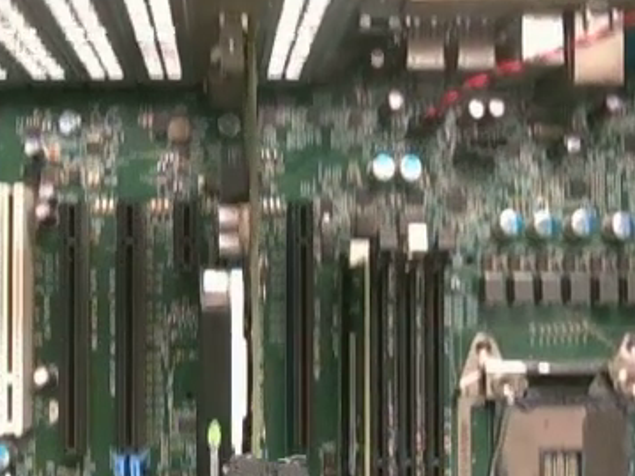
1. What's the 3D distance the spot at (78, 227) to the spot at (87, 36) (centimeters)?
The straight-line distance between the spot at (78, 227) and the spot at (87, 36) is 7.0 centimeters.
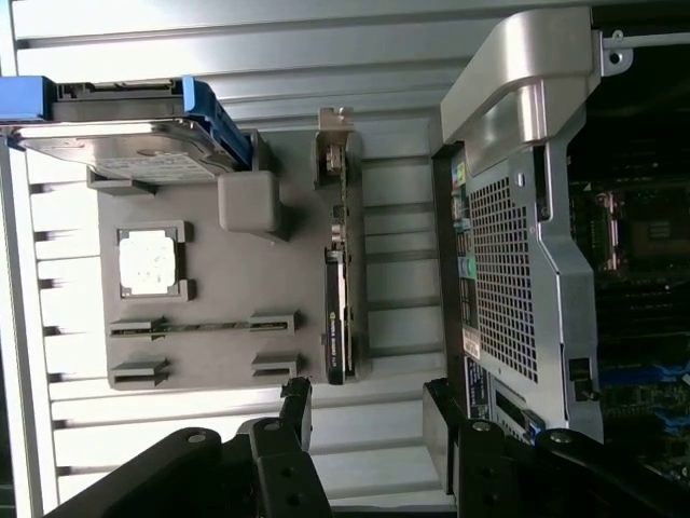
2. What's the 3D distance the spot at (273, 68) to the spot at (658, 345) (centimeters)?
The straight-line distance between the spot at (273, 68) and the spot at (658, 345) is 39.1 centimeters.
